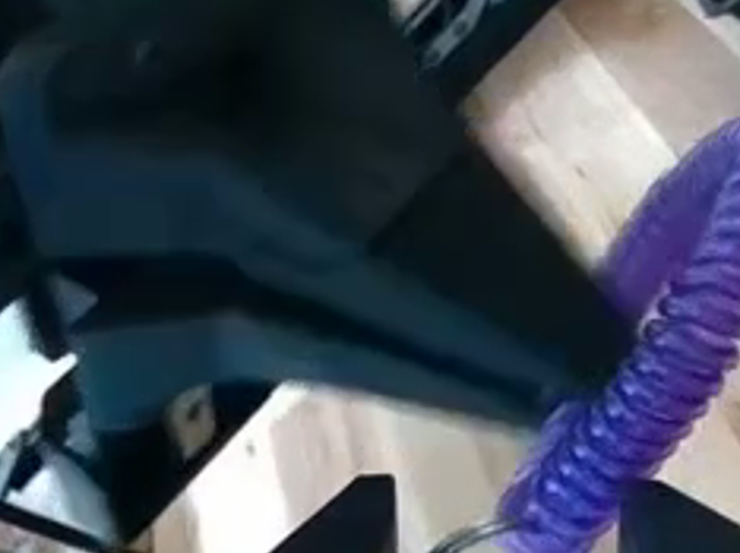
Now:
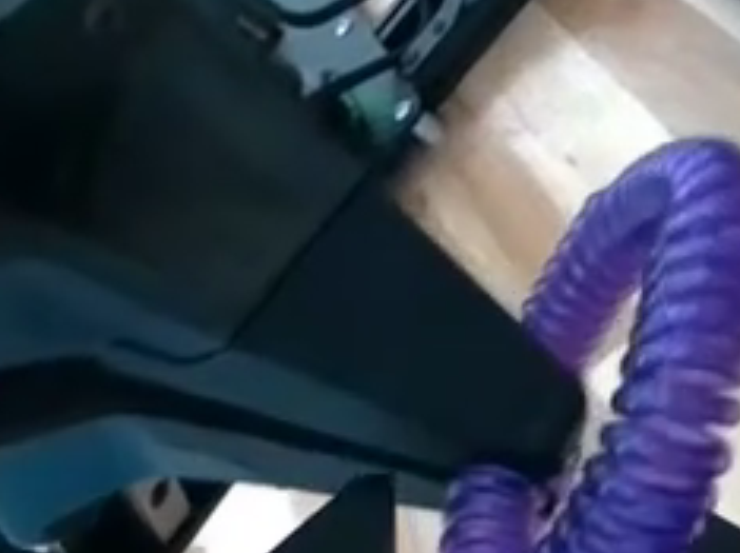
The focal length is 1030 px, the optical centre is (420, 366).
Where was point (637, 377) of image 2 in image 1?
moved
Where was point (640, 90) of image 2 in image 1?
[650, 107]
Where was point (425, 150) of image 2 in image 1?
hidden
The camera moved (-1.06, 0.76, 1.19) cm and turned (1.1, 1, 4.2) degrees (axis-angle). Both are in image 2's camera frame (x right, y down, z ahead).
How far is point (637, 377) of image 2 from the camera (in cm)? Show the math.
Match in image 1: it moved, so can't triangulate
Estimated depth ≈ 8.2 cm
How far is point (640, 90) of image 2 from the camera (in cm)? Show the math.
Match in image 1: (650, 107)
Lens distortion: small
Without the rotation = (650, 107) rotated by (-1.1, -1, -4.2) degrees = (611, 113)
Parallax in x = 611 − 640 = -29 px
Pixels from centre = 611 − 420 = 191 px
Depth = (focal length × move right − pixels from centre × move ahead) / parallax = (1030 × (-1.06) − 191 × 1.19) / (-29) = (-1091.8 − 227.29) / (-29) = -1319.09 / (-29) = 45.5 cm
